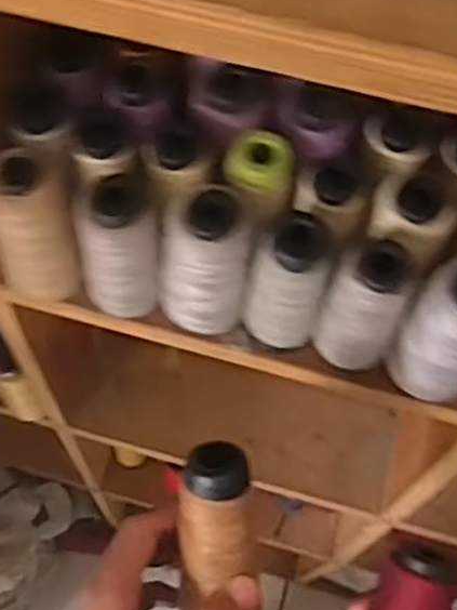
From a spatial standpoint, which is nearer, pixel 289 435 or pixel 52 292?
pixel 52 292

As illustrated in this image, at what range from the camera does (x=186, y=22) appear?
0.258 m

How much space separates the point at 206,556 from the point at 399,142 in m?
0.247

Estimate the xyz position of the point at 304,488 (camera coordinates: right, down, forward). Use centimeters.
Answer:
(7.4, 18.0, 79.4)

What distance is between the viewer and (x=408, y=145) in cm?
45.0

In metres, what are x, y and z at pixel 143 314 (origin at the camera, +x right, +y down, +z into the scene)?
(-0.054, 0.006, 0.502)

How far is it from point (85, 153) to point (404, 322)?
204 millimetres

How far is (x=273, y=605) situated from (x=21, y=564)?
447 mm

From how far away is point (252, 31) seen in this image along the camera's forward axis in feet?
0.845

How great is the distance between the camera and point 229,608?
38.2 centimetres

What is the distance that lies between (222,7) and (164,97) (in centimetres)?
20.2

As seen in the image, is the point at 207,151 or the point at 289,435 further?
the point at 289,435

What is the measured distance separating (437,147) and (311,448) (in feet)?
1.403

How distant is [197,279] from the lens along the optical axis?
1.448ft

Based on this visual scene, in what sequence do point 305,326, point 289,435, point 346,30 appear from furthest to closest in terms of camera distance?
point 289,435 > point 305,326 > point 346,30

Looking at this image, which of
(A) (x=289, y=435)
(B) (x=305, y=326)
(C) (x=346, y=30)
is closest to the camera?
(C) (x=346, y=30)

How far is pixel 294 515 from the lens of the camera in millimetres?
1055

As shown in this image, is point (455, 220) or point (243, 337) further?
point (243, 337)

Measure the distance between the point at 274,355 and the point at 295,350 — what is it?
14 millimetres

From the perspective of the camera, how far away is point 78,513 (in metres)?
1.243

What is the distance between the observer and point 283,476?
79.7 centimetres

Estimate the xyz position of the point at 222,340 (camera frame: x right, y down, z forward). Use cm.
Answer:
(-0.4, 2.2, 50.8)

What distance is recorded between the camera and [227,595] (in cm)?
38.5
